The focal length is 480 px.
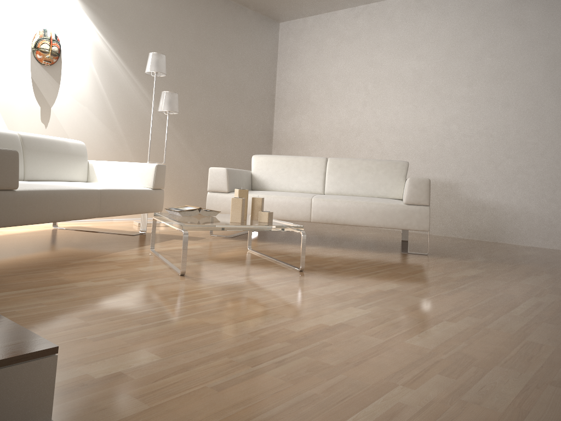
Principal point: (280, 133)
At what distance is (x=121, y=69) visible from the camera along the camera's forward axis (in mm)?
5001

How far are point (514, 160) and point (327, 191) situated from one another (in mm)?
2011

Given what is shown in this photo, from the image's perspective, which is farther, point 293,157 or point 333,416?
point 293,157

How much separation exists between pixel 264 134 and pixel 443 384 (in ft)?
18.3

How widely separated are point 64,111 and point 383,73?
361cm

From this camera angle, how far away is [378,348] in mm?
1480

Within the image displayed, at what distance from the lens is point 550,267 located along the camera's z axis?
11.0 ft

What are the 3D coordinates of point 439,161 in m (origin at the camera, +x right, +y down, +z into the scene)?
(1.76, 0.31, 5.32)

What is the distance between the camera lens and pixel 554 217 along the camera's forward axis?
4.55m

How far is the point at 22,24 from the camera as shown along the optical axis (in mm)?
4247

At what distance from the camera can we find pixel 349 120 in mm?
6111

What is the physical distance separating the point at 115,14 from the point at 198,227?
10.8 ft

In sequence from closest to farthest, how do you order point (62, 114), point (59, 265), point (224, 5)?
1. point (59, 265)
2. point (62, 114)
3. point (224, 5)

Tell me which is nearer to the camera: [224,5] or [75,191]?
[75,191]

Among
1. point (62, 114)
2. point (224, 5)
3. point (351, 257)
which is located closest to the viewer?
point (351, 257)

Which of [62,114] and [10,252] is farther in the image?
[62,114]

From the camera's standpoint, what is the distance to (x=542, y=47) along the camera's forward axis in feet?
15.7

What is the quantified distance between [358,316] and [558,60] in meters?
4.00

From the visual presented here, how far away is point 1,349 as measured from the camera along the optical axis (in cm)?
91

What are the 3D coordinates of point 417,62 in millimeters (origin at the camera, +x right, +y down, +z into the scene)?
(1604, -829, 5608)

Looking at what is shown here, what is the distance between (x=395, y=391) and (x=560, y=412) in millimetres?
372

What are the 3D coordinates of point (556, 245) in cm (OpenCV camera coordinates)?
(260, 105, 451)

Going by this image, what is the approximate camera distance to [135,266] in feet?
8.42
